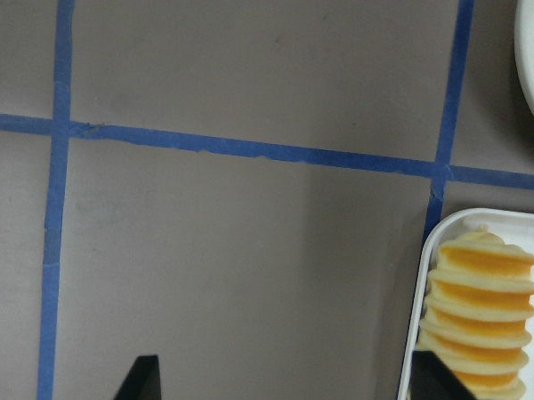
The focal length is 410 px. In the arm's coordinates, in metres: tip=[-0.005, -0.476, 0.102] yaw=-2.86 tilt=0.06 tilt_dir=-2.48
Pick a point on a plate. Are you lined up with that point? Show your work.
Plate: at (513, 227)
Going straight down, the gripper lands at: (261, 291)
Offset right in the image ~ 0.167 m
Offset up in the image ~ 0.039 m
Image right, in the arm's axes = (cos(yaw), sin(yaw)) = (cos(-2.86), sin(-2.86)) = (-0.961, -0.278)
Image up, in the arm's axes = (-sin(yaw), cos(yaw)) = (0.278, -0.961)
Move = offset right * image right + offset up * image up = 0.167 * (-0.961, -0.278) + 0.039 * (0.278, -0.961) = (-0.150, -0.084) m
New position = tip + move = (-0.005, -0.476) + (-0.150, -0.084) = (-0.155, -0.560) m
Length of the move = sqrt((-0.150)**2 + (-0.084)**2) = 0.172 m
Lined up (within 0.02 m)? 0.172 >= 0.02, so no
